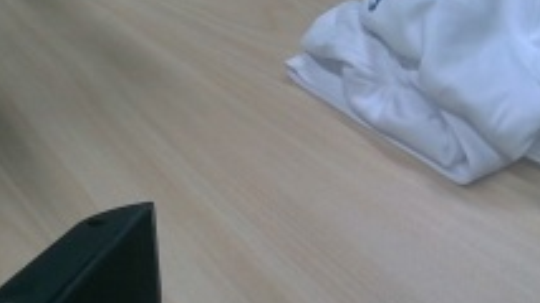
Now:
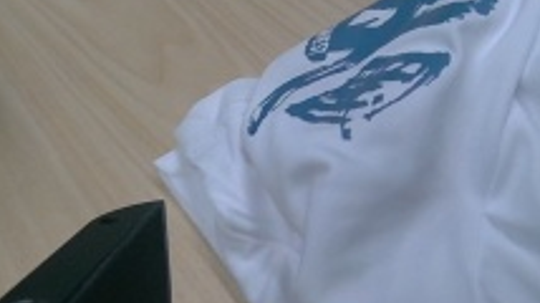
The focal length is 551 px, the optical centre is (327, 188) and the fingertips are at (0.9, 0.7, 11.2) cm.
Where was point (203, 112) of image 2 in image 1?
[323, 22]
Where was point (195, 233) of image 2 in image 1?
[322, 103]
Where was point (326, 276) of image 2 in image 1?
[440, 58]
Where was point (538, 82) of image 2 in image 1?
out of view
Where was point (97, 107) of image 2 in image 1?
[227, 47]
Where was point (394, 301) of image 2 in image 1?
[484, 69]
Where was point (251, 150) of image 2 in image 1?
[371, 21]
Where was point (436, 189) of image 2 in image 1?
[497, 27]
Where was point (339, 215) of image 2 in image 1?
[445, 25]
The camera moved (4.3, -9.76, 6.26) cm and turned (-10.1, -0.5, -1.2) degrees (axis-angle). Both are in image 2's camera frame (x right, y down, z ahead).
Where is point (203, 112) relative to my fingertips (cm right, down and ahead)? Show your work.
In image 1: (323, 22)
Lens distortion: small
Corrected for the turn = (323, 22) rotated by (10.1, 0.5, 1.2) degrees = (333, -91)
Disparity in y = -91 - 112 = -203 px
Pixels from centre = -91 - 188 = -279 px
Depth = (focal length * move down - pixels from centre * move ahead) / disparity = (551 * (-9.76) - (-279) * 6.26) / (-203) = (-5377.76 - (-1746.54)) / (-203) = -3631.22 / (-203) = 17.9 cm
Right of the camera = (x - centre x) * depth / focal length = (203 - 327) * 17.9 / 551 = -4.0 cm
Down from the camera = (y - centre y) * depth / focal length = (112 - 188) * 17.9 / 551 = -2.5 cm
Offset = (right, down, depth) - fingertips = (-4.0, -2.5, 17.9) - (0.9, 0.7, 11.2) = (-4.9, -3.2, 6.7) cm
Between the fingers? no
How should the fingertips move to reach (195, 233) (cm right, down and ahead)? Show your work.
In image 1: (322, 103)
Lens distortion: small
Corrected for the turn = (322, 103) rotated by (10.1, 0.5, 1.2) degrees = (330, 0)
Disparity in y = 0 - 233 = -233 px
Pixels from centre = 0 - 188 = -188 px
Depth = (focal length * move down - pixels from centre * move ahead) / disparity = (551 * (-9.76) - (-188) * 6.26) / (-233) = (-5377.76 - (-1176.88)) / (-233) = -4200.88 / (-233) = 18.0 cm
Right of the camera = (x - centre x) * depth / focal length = (195 - 327) * 18.0 / 551 = -4.3 cm
Down from the camera = (y - centre y) * depth / focal length = (233 - 188) * 18.0 / 551 = 1.5 cm
Offset = (right, down, depth) - fingertips = (-4.3, 1.5, 18.0) - (0.9, 0.7, 11.2) = (-5.2, 0.8, 6.8) cm
Between the fingers? no
